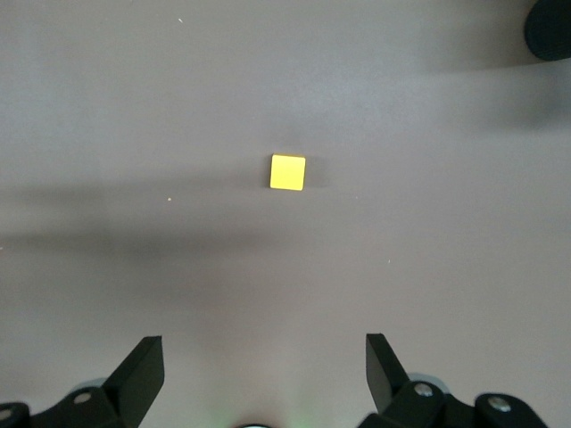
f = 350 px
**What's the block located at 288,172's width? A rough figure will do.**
Approximately 5 centimeters.

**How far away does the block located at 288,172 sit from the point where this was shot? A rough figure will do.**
Approximately 52 centimeters.

